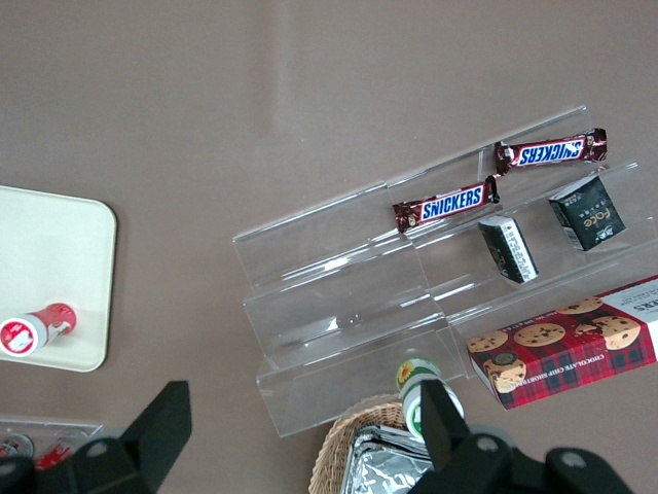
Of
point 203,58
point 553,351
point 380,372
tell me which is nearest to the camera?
point 553,351

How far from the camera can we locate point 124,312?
589 mm

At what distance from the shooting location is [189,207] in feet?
1.871

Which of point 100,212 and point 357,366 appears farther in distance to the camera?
point 100,212

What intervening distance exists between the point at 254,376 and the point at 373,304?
0.691 ft

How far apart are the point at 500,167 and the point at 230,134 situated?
1.194ft

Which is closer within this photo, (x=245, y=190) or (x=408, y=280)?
(x=408, y=280)

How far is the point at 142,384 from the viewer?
1.980ft

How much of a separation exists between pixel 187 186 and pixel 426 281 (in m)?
0.348

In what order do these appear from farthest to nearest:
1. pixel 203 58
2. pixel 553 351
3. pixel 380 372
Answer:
pixel 203 58, pixel 380 372, pixel 553 351

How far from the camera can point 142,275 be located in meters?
0.583

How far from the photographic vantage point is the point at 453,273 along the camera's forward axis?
58.2 cm

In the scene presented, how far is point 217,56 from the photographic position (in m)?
0.547

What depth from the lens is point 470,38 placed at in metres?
0.544

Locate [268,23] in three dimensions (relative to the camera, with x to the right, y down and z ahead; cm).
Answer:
(-8.8, -29.2, 54.2)

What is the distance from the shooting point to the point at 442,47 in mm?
545

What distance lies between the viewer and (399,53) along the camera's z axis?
1.789 feet

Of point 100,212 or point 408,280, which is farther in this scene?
point 100,212

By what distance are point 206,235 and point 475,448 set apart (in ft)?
1.729

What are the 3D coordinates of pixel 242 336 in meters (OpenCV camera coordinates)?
(-0.136, 0.134, 0.595)

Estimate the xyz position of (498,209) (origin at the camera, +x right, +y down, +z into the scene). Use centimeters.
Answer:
(21.5, -4.5, 53.9)

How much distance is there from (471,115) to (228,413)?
0.549 m

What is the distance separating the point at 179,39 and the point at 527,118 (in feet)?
1.569
